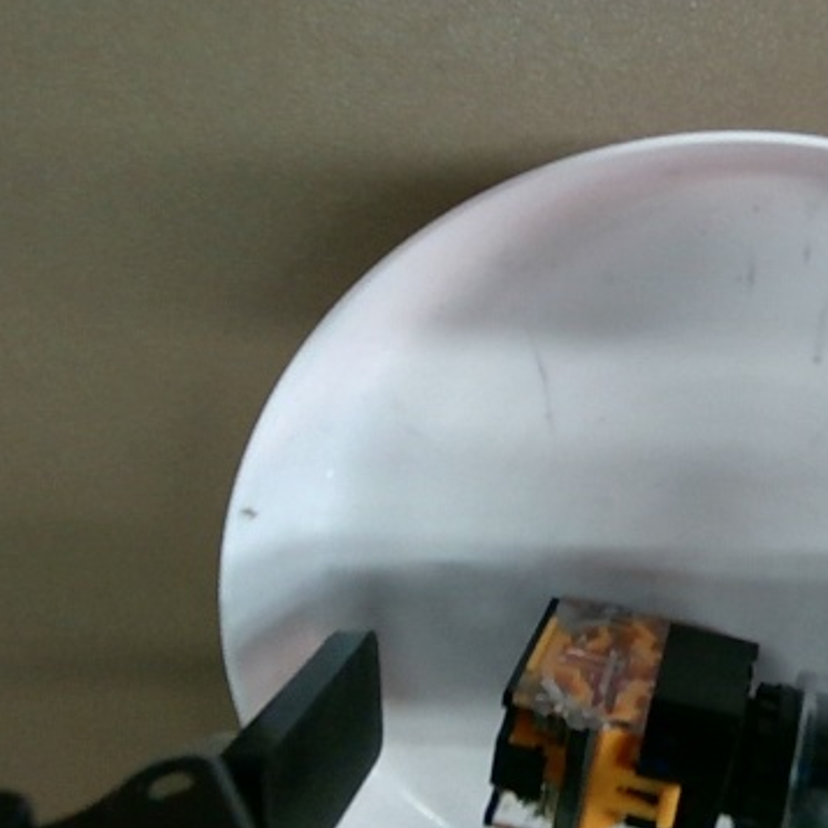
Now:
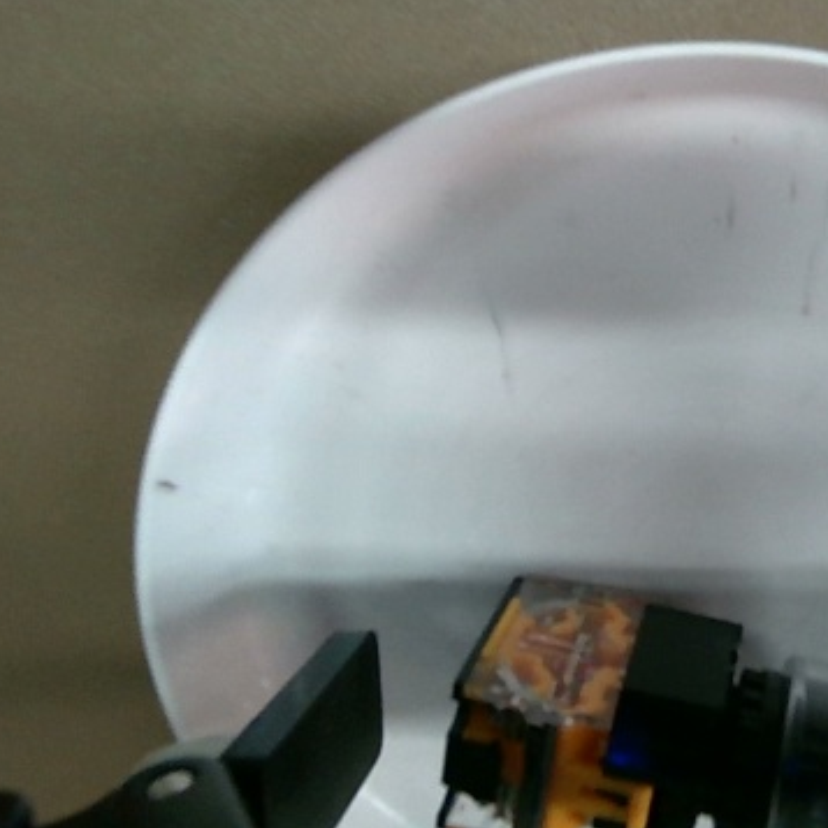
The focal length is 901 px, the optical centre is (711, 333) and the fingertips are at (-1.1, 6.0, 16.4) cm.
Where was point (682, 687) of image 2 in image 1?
[705, 698]
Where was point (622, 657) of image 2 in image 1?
[651, 671]
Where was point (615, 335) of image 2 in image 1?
[646, 379]
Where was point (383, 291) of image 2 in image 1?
[442, 339]
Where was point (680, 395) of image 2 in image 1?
[703, 430]
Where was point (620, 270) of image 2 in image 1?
[652, 322]
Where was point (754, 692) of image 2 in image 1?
[770, 703]
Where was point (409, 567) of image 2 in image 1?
[460, 570]
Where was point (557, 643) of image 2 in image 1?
[593, 658]
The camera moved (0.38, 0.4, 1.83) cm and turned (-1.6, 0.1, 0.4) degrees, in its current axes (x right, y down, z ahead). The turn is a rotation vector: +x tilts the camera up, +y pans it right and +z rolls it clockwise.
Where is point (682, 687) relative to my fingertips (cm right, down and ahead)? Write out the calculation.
Match in image 1: (705, 698)
Lens distortion: small
Corrected for the turn = (705, 698) rotated by (1.6, -0.1, -0.4) degrees = (706, 669)
Shift in x = 706 - 682 = 24 px
Pixels from centre = 706 - 711 = -5 px
Depth = (focal length * move right - pixels from centre * move ahead) / shift = (901 * 0.38 - (-5) * 1.83) / 24 = (342.38 - (-9.15)) / 24 = 351.53 / 24 = 14.6 cm
Right of the camera = (x - centre x) * depth / focal length = (682 - 711) * 14.6 / 901 = -0.5 cm
Down from the camera = (y - centre y) * depth / focal length = (687 - 333) * 14.6 / 901 = 5.7 cm
From the fingertips = (right, down, depth) - fingertips = (-0.5, 5.7, 14.6) - (-1.1, 6.0, 16.4) = (0.6, -0.3, -1.8) cm
Between the fingers? yes
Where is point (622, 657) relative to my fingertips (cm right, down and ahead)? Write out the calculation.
Match in image 1: (651, 671)
Lens distortion: small
Corrected for the turn = (651, 671) rotated by (1.6, -0.1, -0.4) degrees = (652, 643)
Shift in x = 652 - 622 = 30 px
Pixels from centre = 652 - 711 = -59 px
Depth = (focal length * move right - pixels from centre * move ahead) / shift = (901 * 0.38 - (-59) * 1.83) / 30 = (342.38 - (-107.97)) / 30 = 450.35 / 30 = 15.0 cm
Right of the camera = (x - centre x) * depth / focal length = (622 - 711) * 15.0 / 901 = -1.5 cm
Down from the camera = (y - centre y) * depth / focal length = (657 - 333) * 15.0 / 901 = 5.4 cm
From the fingertips = (right, down, depth) - fingertips = (-1.5, 5.4, 15.0) - (-1.1, 6.0, 16.4) = (-0.4, -0.6, -1.4) cm
Between the fingers? yes
